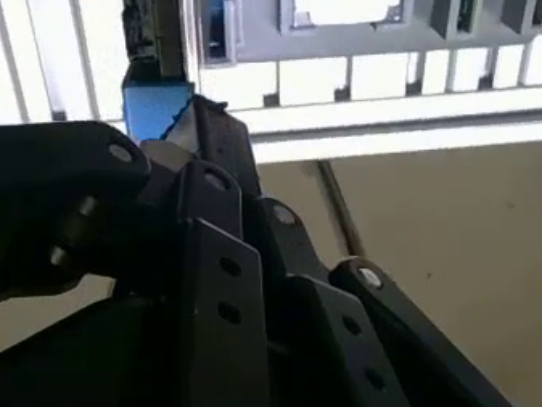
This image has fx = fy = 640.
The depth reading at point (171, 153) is 136mm.
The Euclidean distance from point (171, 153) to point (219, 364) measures 67mm.
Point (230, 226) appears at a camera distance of 112mm.
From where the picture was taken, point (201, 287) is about 89mm away.
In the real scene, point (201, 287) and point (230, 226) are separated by 25mm, point to point.
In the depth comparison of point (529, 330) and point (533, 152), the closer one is point (533, 152).
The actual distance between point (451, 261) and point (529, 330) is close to 316mm.
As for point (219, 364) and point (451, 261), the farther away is point (451, 261).
